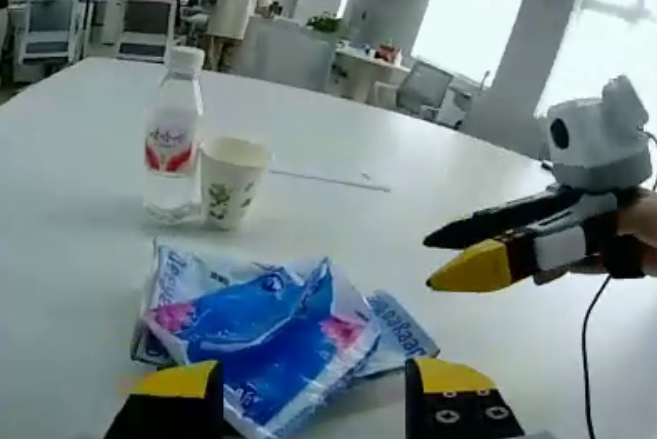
The physical length of the paper cup comes to roughly 9cm.
For the paper cup, the width is 6cm.
The paper cup lies at roughly 33cm from the camera.
